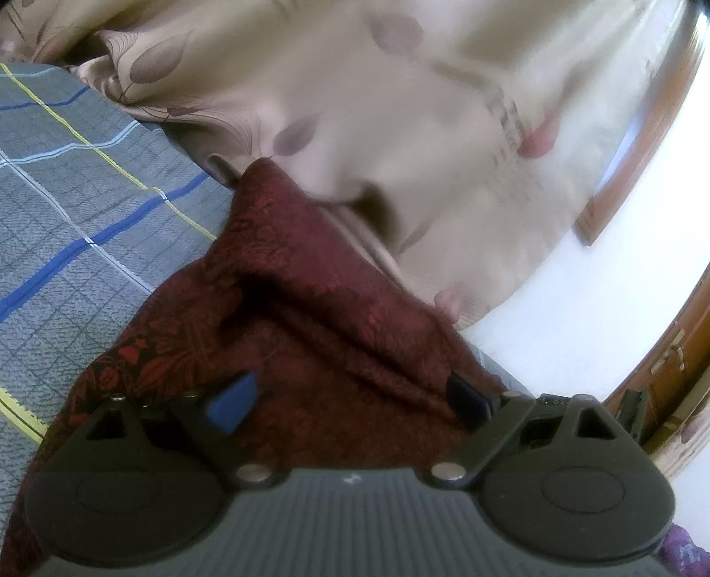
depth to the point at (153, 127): 31.7cm
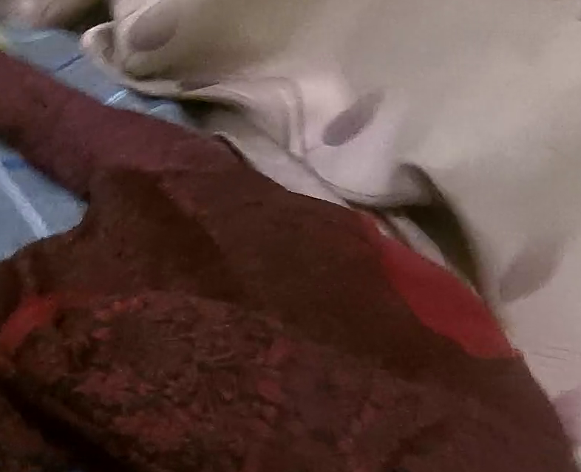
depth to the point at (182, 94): 53.9cm
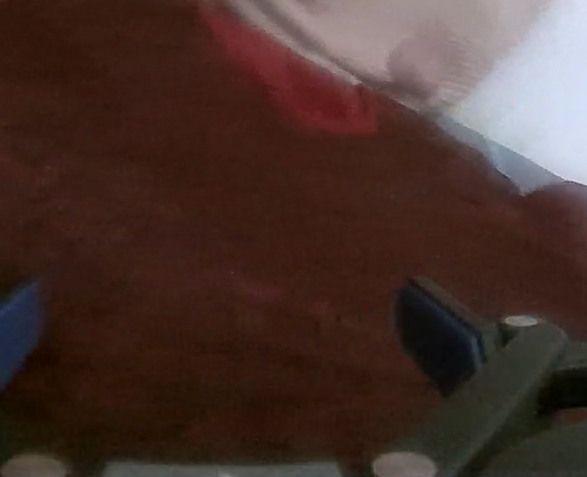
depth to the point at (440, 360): 11.9cm
